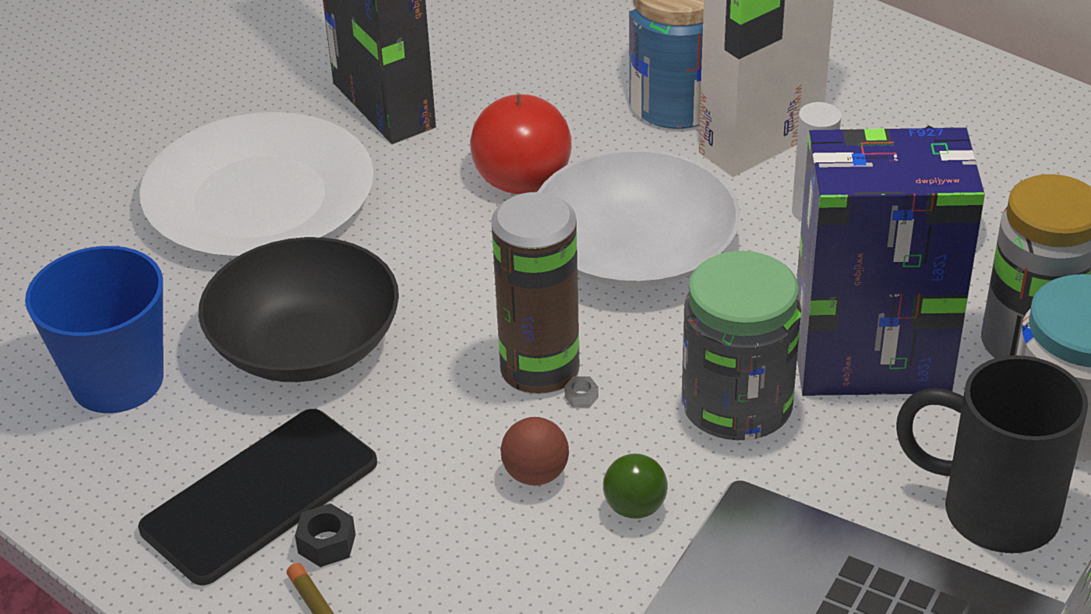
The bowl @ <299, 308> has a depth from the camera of 129 cm.
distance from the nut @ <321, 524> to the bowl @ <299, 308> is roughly 21 cm
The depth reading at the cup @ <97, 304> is 124 cm.
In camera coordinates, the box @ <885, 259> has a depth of 113 cm.
